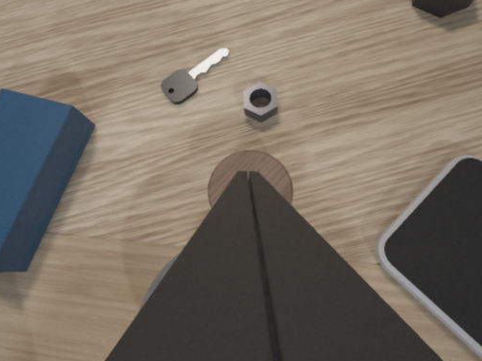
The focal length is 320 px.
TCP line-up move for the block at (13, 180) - 5 inches left / 1 inch down
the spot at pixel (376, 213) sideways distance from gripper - 3 inches right
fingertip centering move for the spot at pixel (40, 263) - 4 inches left / 3 inches down
